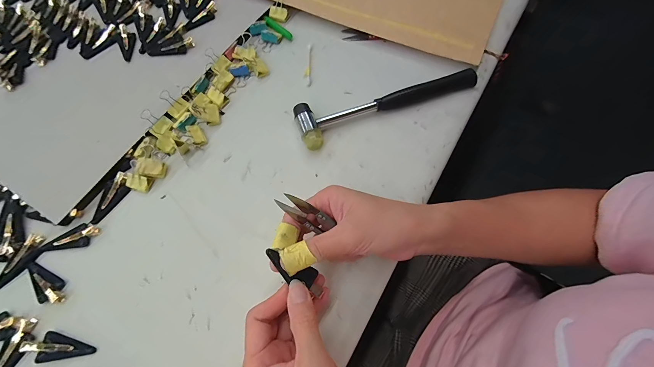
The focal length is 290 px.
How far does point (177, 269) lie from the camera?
0.30 m

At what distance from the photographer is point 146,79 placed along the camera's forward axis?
0.38 m

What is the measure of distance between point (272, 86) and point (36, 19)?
14.16 inches

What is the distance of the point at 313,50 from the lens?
41.3 cm

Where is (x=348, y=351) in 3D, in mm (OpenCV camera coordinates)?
(19, 154, 265)

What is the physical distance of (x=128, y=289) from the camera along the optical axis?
29.7cm

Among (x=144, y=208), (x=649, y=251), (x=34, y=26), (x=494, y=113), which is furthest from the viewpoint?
(x=494, y=113)

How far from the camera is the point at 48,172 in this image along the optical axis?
32.8 cm

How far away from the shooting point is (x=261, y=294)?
285mm

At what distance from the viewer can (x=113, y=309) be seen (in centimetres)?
29.0

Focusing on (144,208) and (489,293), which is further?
(489,293)

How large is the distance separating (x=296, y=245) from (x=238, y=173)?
0.15 meters

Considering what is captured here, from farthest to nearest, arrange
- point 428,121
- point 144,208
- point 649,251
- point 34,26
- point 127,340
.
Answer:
point 34,26 → point 428,121 → point 144,208 → point 127,340 → point 649,251

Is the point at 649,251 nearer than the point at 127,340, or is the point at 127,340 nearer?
the point at 649,251

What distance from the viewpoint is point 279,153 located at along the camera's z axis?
0.35 m

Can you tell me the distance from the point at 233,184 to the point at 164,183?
0.08m

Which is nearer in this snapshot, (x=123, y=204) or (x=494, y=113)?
(x=123, y=204)

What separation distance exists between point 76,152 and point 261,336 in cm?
31.3

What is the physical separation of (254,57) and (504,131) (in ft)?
4.76

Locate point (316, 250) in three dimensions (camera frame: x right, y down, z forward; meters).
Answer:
(-0.008, 0.053, 0.230)

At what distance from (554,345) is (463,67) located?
1.054ft

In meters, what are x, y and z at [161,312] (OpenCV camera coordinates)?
(-0.165, 0.128, 0.288)

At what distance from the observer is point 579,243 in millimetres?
270
